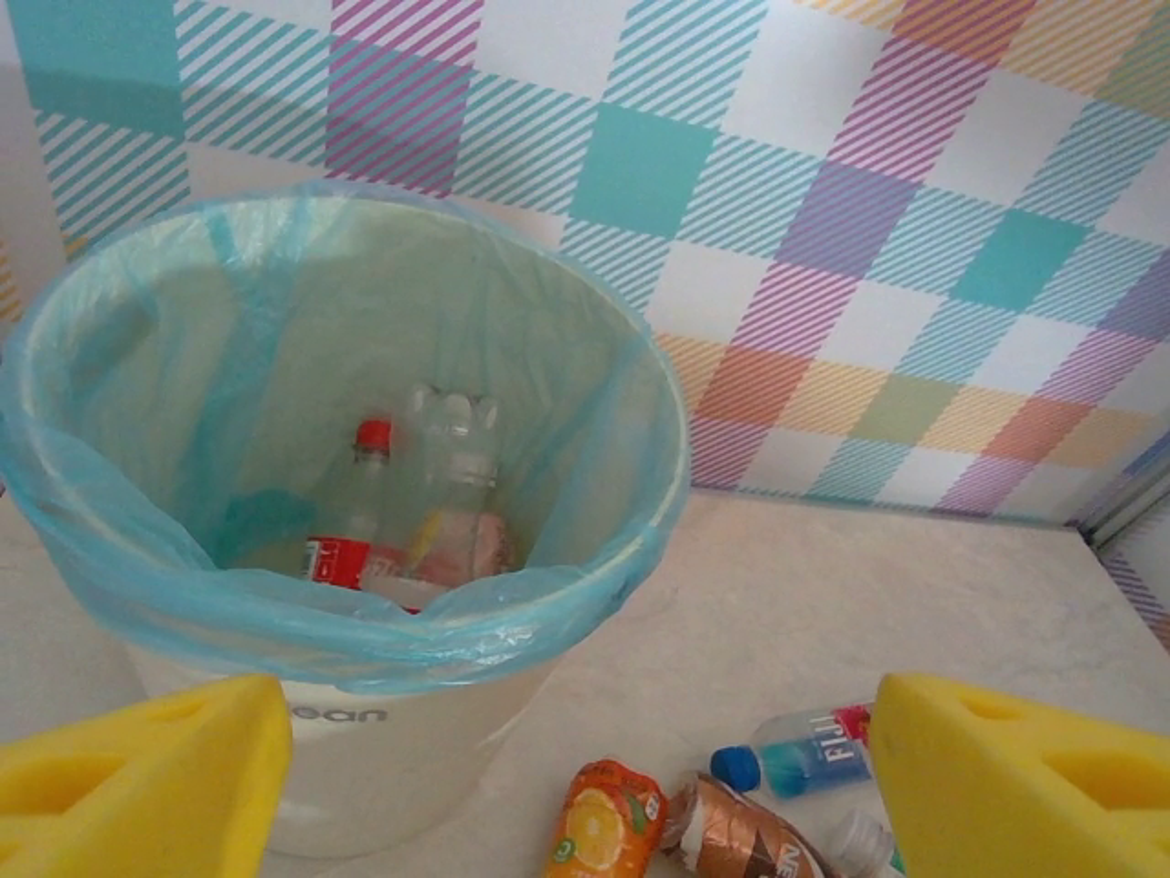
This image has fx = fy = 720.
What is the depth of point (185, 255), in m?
0.339
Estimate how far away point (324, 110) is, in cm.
46.6
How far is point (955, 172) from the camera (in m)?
0.549
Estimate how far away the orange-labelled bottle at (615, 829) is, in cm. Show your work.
Real size ≈ 6.1 cm
Edge pixels: (562, 813), (658, 843)
Apparent size = √((658 − 562)² + (843 − 813)²) = 101 px
Depth = focal length × real size / apparent size = 720 × 6.1 / 101 = 43.5 cm
